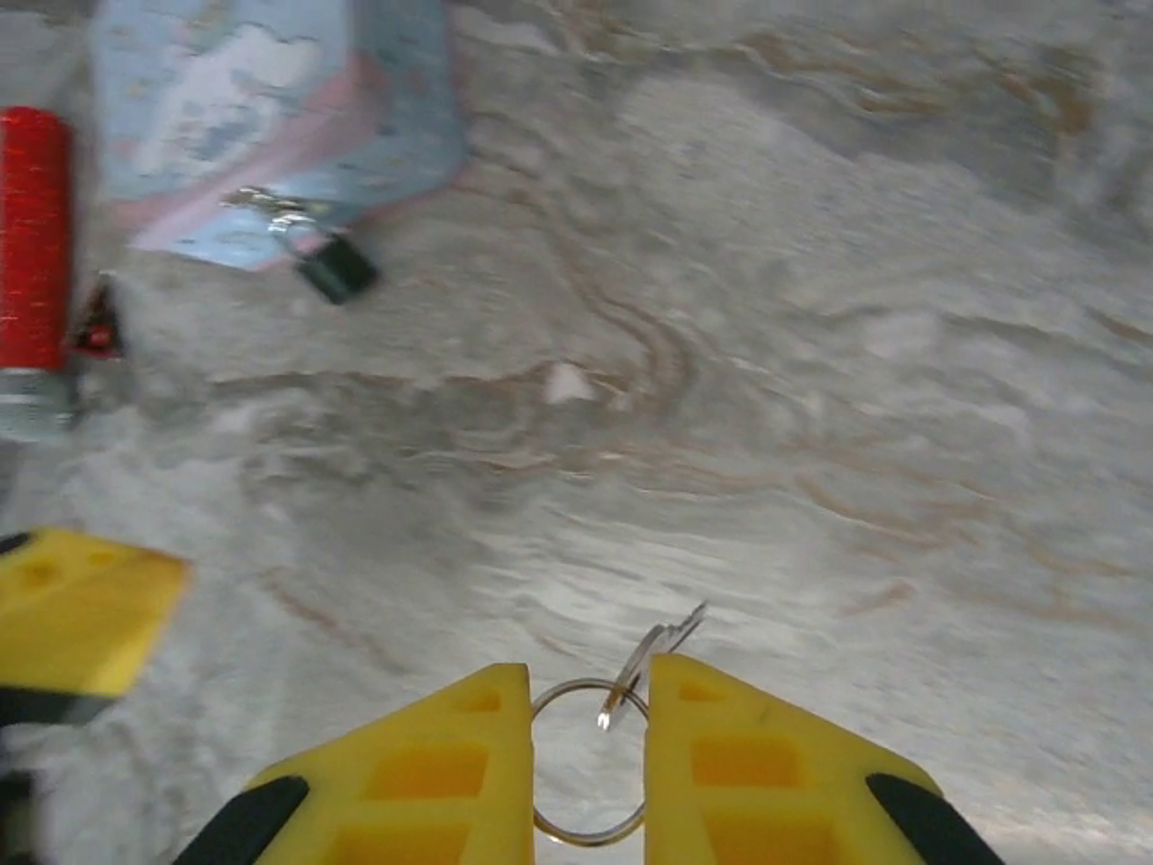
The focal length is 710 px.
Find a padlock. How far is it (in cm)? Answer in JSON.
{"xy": [337, 271], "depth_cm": 34.9}
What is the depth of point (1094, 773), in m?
0.213
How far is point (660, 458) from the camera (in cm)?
28.5
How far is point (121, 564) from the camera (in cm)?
17.6
